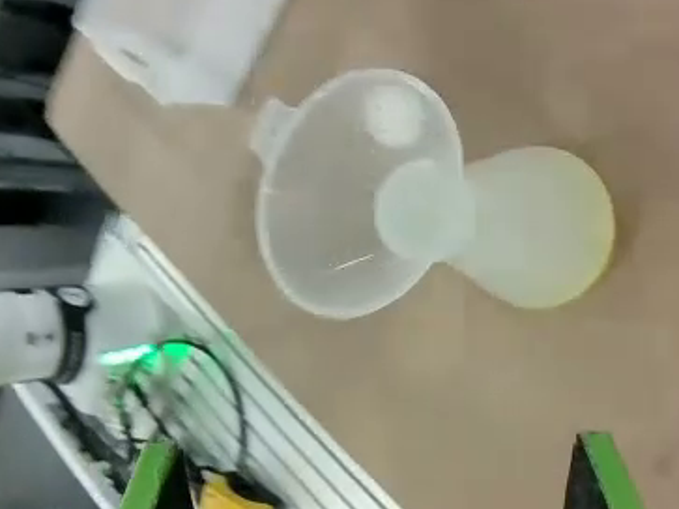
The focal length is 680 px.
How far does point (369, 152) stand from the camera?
29.9cm

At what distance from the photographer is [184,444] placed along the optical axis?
0.855 meters

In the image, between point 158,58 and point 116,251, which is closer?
point 158,58

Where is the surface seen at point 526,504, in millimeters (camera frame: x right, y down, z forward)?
(130, 174, 437)

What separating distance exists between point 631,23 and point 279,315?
0.362 meters

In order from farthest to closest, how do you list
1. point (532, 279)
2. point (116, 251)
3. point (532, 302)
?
point (116, 251)
point (532, 302)
point (532, 279)

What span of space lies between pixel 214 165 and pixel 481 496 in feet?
1.246

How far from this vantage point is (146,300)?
2.879 ft

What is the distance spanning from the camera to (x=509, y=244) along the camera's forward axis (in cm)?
31.8

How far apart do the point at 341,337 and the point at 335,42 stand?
9.55 inches

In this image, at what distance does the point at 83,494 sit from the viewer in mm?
909

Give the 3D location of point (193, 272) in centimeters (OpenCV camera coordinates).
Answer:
(-14.1, 1.7, 64.1)

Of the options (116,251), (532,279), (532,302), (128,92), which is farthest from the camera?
(116,251)

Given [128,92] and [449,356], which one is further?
[128,92]

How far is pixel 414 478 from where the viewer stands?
491 mm

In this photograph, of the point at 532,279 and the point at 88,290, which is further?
the point at 88,290

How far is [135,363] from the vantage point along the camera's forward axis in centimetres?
84.0

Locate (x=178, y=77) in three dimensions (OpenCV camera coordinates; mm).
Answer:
(-136, -150, 550)

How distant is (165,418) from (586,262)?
65.8 cm

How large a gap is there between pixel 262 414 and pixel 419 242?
21.02 inches

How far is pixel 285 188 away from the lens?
11.58 inches

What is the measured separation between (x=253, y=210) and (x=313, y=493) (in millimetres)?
337

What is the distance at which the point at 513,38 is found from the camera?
0.450 meters
